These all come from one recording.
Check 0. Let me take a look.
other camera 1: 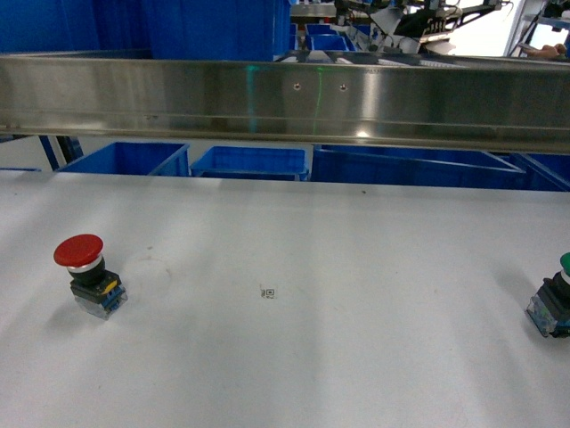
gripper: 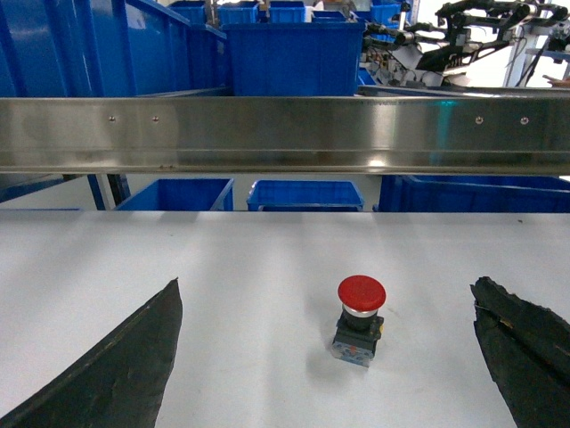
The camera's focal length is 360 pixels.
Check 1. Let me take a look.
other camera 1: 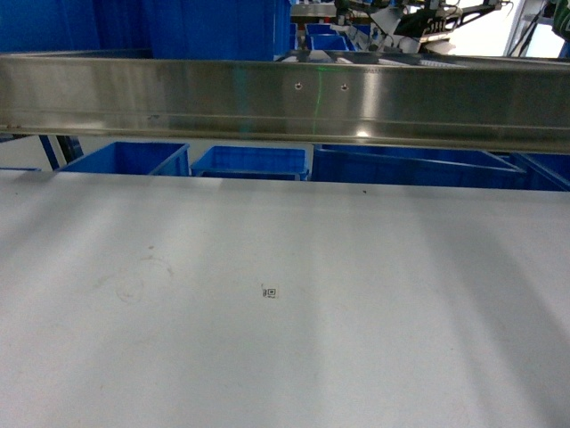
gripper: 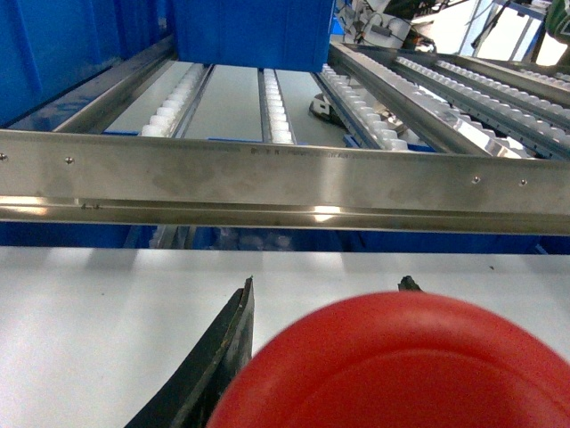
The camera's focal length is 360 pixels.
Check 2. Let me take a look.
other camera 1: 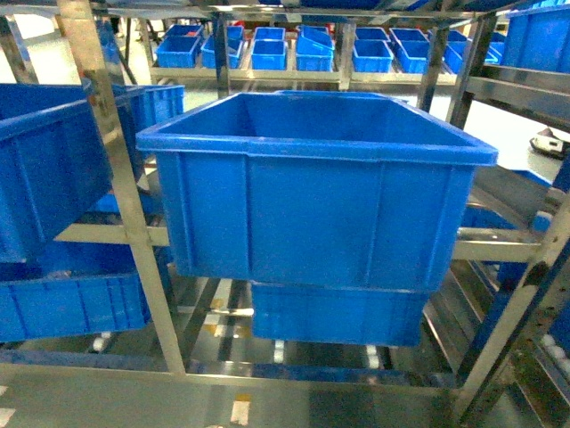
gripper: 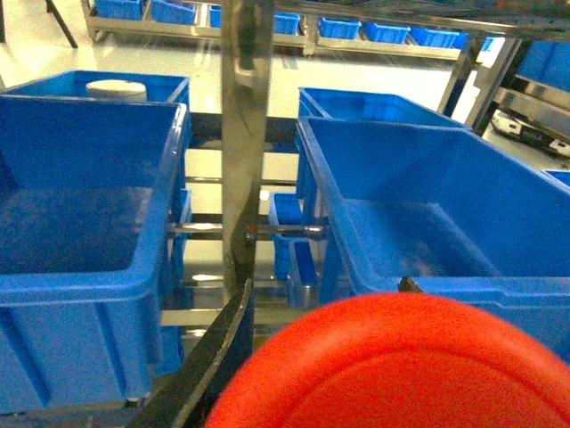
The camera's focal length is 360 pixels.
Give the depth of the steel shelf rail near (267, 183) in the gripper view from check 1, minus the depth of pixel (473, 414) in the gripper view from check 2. 11.1 inches
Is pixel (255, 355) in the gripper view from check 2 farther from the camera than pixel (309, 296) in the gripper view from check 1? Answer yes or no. no
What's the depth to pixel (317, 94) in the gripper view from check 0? 34.9 inches
